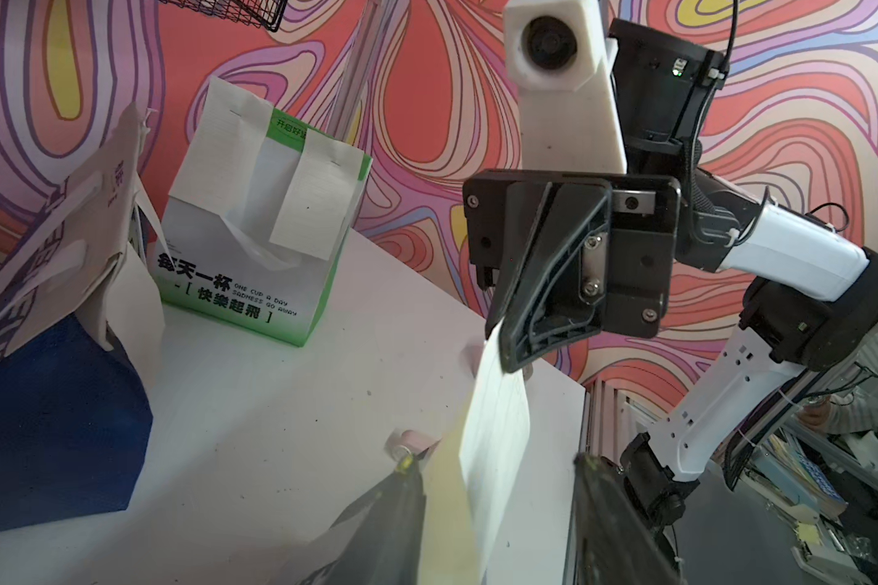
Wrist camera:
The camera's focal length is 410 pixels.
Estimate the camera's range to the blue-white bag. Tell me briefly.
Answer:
The camera sees the blue-white bag at a depth of 26.4 centimetres.
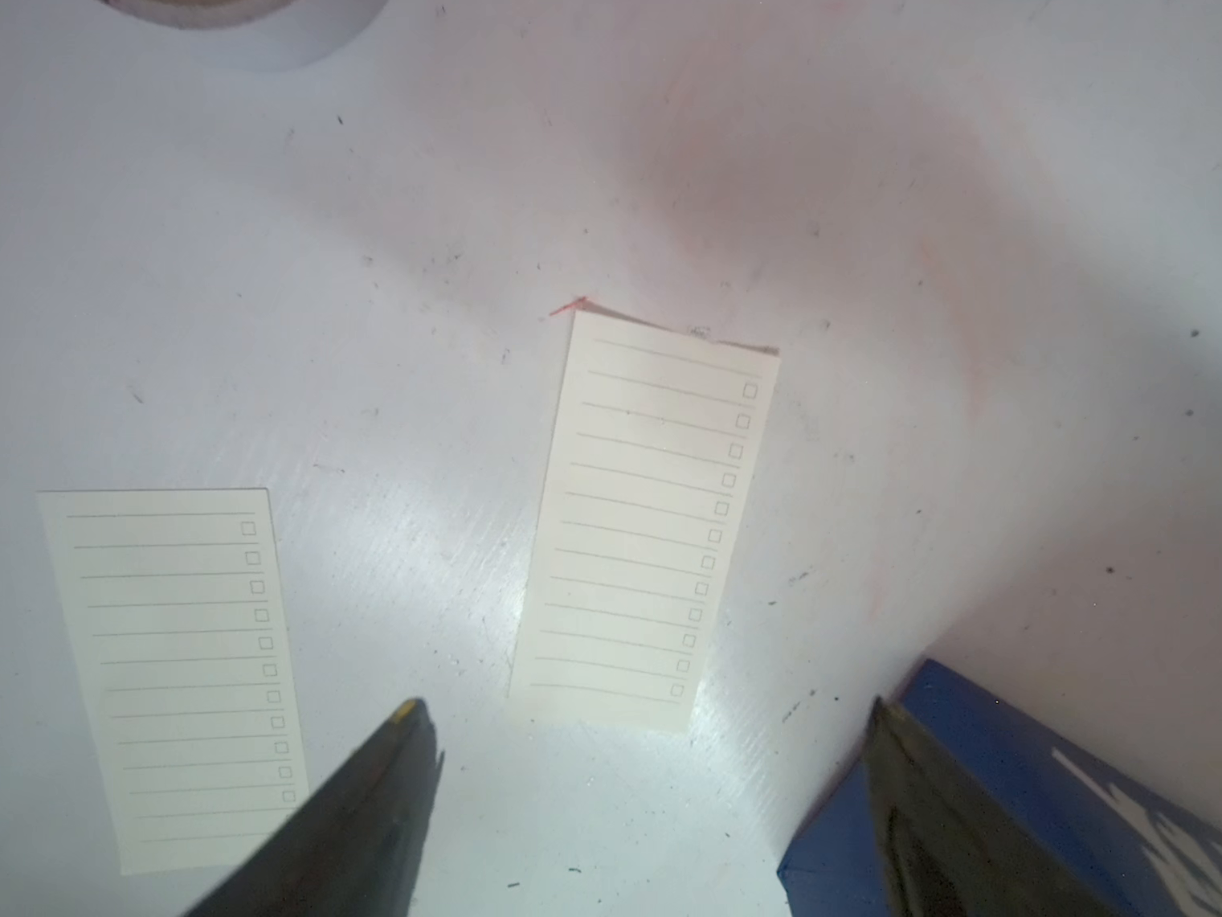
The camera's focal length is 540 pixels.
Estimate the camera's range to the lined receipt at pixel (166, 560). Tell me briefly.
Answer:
The camera sees the lined receipt at pixel (166, 560) at a depth of 18.1 centimetres.
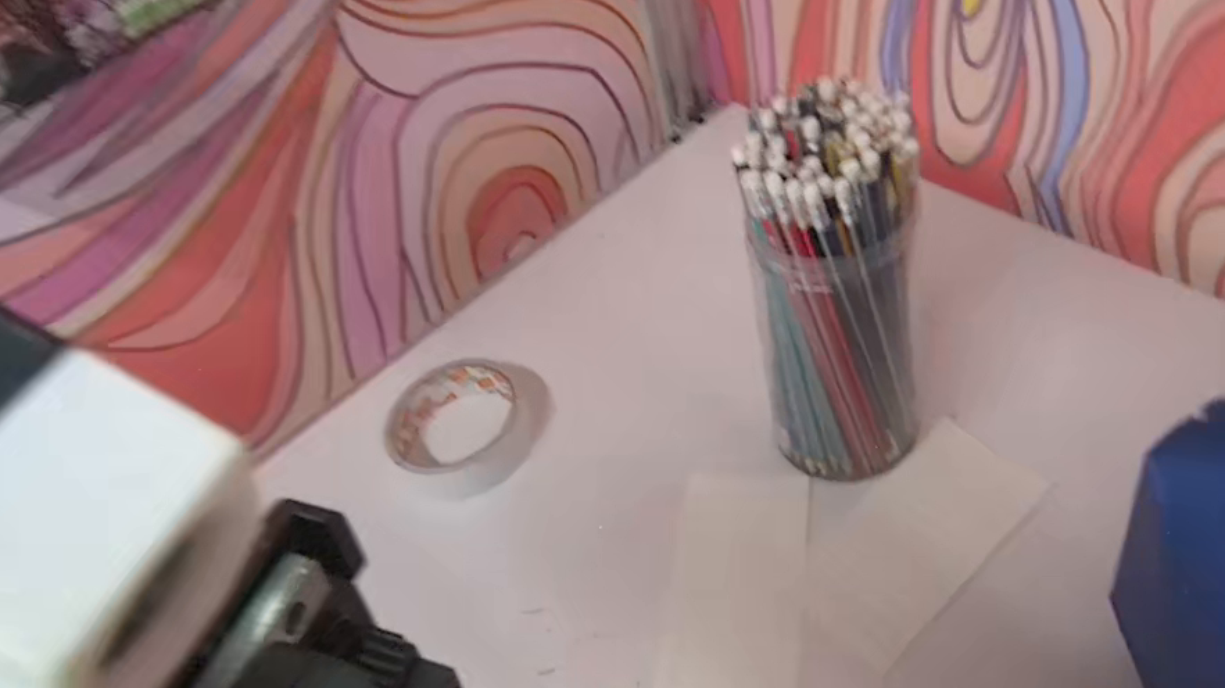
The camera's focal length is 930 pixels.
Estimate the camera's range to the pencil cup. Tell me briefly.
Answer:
The camera sees the pencil cup at a depth of 44.8 centimetres.
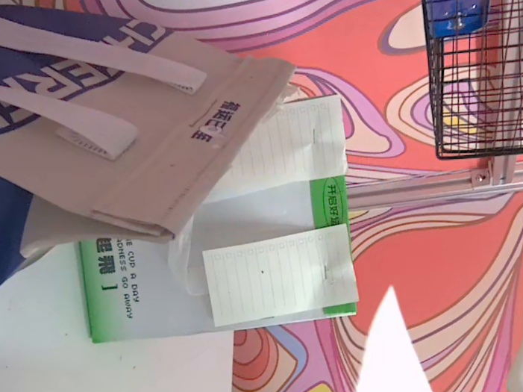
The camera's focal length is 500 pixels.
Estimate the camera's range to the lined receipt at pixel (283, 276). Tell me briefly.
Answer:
The camera sees the lined receipt at pixel (283, 276) at a depth of 47.4 centimetres.
